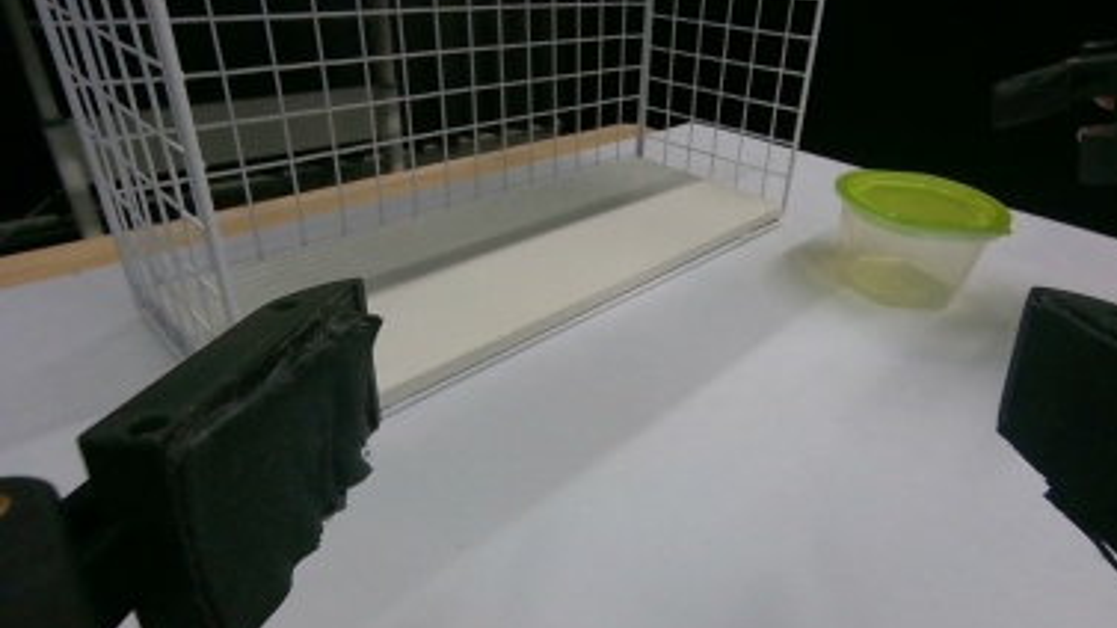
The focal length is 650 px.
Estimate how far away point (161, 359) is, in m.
0.307
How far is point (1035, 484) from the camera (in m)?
0.275
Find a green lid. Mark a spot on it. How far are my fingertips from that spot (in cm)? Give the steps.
Where the fingertips would meet: at (683, 327), depth ≈ 11.4 cm
Green lid: at (917, 202), depth ≈ 41.7 cm
Ahead = object depth - fingertip depth = 41.7 - 11.4 = 30.3 cm
Right of the fingertips ≈ 17.8 cm
Down from the fingertips ≈ -6.1 cm
Straight-line distance = sqrt(ahead^2 + right^2 + down^2) = sqrt(30.3^2 + 17.8^2 + (-6.1)^2) = 35.7 cm
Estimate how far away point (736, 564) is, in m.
0.229
